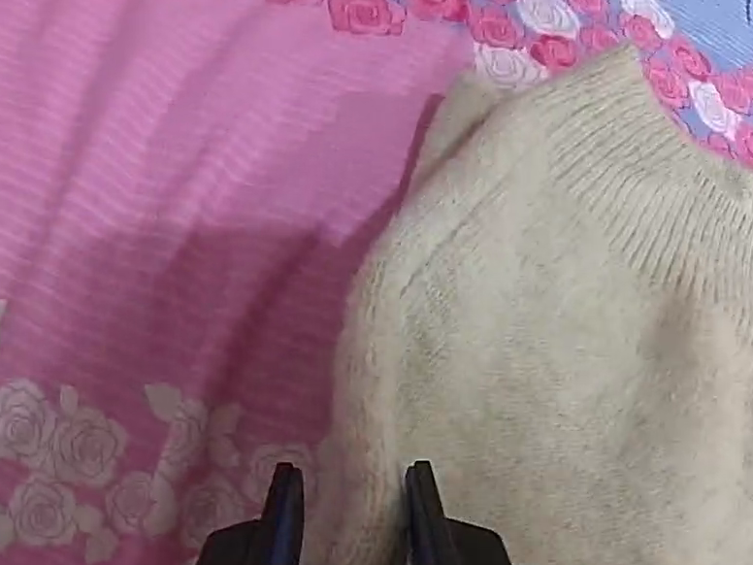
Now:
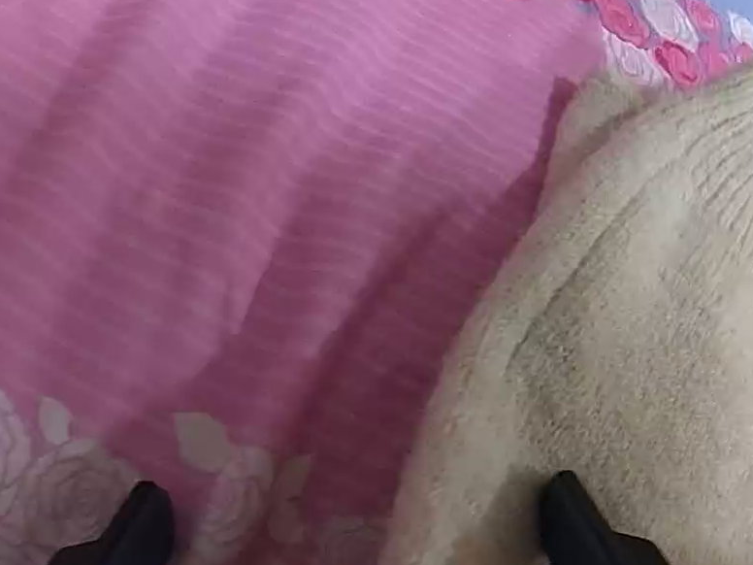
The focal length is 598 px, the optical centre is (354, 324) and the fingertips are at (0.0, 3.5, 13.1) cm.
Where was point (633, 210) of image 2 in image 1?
[488, 201]
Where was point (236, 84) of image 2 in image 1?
[168, 159]
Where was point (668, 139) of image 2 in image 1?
[525, 132]
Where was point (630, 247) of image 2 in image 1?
[487, 234]
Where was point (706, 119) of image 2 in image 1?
[567, 108]
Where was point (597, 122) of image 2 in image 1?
[458, 129]
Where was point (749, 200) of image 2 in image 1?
[608, 172]
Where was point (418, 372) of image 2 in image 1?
[311, 338]
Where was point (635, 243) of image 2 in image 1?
[492, 230]
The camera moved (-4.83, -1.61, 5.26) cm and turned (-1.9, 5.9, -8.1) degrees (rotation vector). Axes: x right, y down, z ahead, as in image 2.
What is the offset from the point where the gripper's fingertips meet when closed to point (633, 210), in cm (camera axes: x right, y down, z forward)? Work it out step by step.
In image 1: (488, 201)
Lens distortion: too large to triangulate
Depth: about 13.8 cm
Right of the camera: about 7.1 cm
Down from the camera: about -2.9 cm
From the fingertips = (right, down, depth) - fingertips = (7.1, -2.9, 13.8) - (0.0, 3.5, 13.1) = (7.1, -6.4, 0.7) cm
Between the fingers? no
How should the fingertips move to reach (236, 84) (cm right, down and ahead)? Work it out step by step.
In image 1: (168, 159)
Lens distortion: noticeable, but triangulation still works here
Corrected for the turn = (168, 159) rotated by (1.9, -5.9, 8.1) degrees = (124, 101)
Disparity in x = 124 - 236 = -112 px
Pixels from centre = 124 - 354 = -230 px
Depth = (focal length * move right - pixels from centre * move ahead) / disparity = (598 * (-4.83) - (-230) * 5.26) / (-112) = (-2888.34 - (-1209.8)) / (-112) = -1678.54 / (-112) = 15.0 cm
Right of the camera: about -3.2 cm
Down from the camera: about -6.5 cm
From the fingertips = (right, down, depth) - fingertips = (-3.2, -6.5, 15.0) - (0.0, 3.5, 13.1) = (-3.2, -10.0, 1.9) cm
Between the fingers? no
